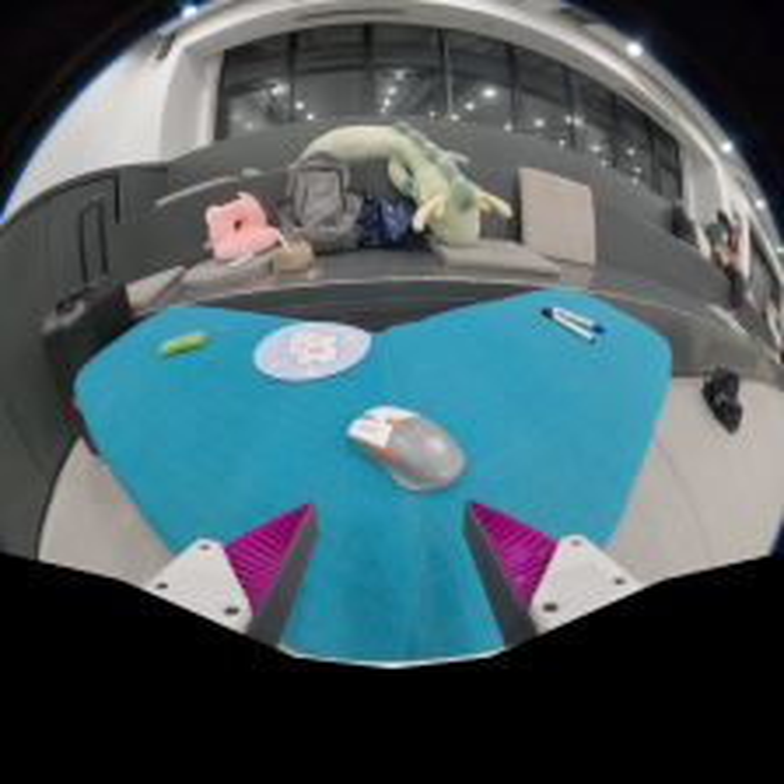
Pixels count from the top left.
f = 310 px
How much distance separates the camera from the pink plush toy at (239, 225)?
1) 56.2 cm 2) 106.1 cm 3) 15.8 cm 4) 29.8 cm
2
how wide would u say the grey computer mouse at (407, 446) is
1) 6.4 cm 2) 11.1 cm 3) 3.8 cm
1
Depth reading at the long green plush at (421, 169)?
1) 205.5 cm 2) 443.3 cm 3) 95.3 cm
3
Estimate depth: the grey computer mouse at (407, 446).
1) 28.0 cm 2) 41.6 cm
1
